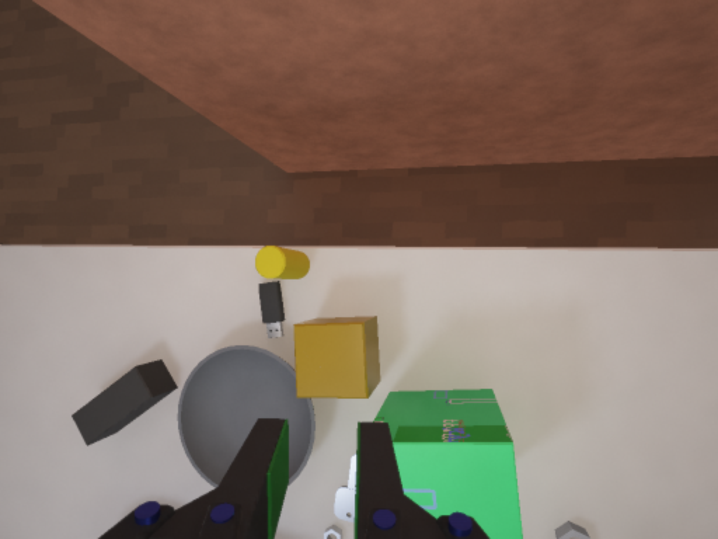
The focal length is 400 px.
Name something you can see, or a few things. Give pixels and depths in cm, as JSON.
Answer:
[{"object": "block", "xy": [337, 357], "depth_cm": 26.1}, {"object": "key", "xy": [347, 496], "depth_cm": 30.4}, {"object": "box", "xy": [456, 455], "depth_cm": 19.4}, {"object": "USB stick", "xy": [272, 308], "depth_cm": 31.7}, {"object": "nut", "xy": [334, 531], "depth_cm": 30.1}, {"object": "bowl", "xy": [234, 407], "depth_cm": 32.6}]

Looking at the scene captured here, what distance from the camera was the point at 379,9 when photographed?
0.52 metres

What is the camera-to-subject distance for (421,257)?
30.0 cm

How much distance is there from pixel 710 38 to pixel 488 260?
1.901 ft

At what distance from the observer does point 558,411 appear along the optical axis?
0.28 m

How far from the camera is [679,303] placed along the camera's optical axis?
0.26 meters

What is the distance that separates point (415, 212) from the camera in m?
1.23

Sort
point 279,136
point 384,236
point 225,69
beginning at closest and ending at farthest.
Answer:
point 225,69, point 279,136, point 384,236

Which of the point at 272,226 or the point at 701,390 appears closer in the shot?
the point at 701,390

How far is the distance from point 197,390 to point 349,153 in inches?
35.60

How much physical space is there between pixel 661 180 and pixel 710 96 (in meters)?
0.40

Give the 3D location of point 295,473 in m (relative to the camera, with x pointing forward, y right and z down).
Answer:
(0.288, -0.046, 0.147)

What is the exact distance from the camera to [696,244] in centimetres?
105.9

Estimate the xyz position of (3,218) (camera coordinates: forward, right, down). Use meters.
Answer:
(1.595, -1.421, -0.205)

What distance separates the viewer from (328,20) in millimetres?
543

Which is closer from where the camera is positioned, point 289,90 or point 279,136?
point 289,90

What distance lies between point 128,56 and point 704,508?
868 millimetres

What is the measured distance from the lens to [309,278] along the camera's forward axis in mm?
320
